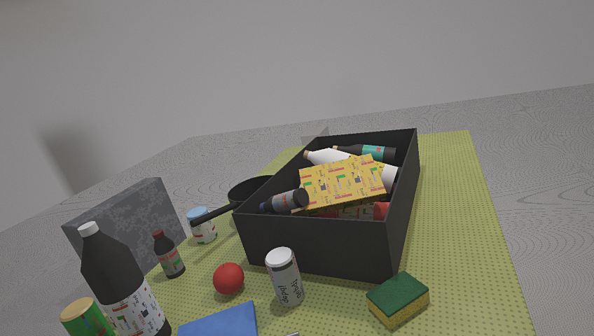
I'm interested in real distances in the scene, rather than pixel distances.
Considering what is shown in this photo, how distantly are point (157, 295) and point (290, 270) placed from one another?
1.404 feet

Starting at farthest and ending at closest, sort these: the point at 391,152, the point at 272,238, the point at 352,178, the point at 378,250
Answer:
the point at 391,152
the point at 352,178
the point at 272,238
the point at 378,250

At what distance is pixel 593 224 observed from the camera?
1607mm

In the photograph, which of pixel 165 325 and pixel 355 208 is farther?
pixel 355 208

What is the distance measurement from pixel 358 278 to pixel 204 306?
1.266ft

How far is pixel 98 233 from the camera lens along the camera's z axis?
0.573 metres

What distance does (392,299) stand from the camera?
58.6 centimetres

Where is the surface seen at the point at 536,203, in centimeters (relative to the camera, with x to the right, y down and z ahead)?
(150.3, 22.2, 187.3)

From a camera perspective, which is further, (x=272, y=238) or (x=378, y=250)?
(x=272, y=238)

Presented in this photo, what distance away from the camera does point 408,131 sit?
1.091 metres

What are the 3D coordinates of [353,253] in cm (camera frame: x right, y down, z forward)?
(12.6, 19.2, 66.9)

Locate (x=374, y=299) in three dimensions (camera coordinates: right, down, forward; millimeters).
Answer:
(154, 262, 594)

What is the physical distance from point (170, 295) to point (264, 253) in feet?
0.911

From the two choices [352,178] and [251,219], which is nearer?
[251,219]

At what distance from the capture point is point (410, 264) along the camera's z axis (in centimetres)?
71.0

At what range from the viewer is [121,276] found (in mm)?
581

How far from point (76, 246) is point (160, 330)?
4.211ft

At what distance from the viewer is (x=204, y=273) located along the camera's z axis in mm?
861

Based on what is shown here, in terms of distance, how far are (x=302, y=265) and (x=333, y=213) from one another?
0.191 metres

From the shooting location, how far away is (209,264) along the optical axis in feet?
2.943

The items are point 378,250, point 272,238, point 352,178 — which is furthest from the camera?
point 352,178

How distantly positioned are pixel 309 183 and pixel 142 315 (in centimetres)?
49.9

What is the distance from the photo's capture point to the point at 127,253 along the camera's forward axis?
597 mm
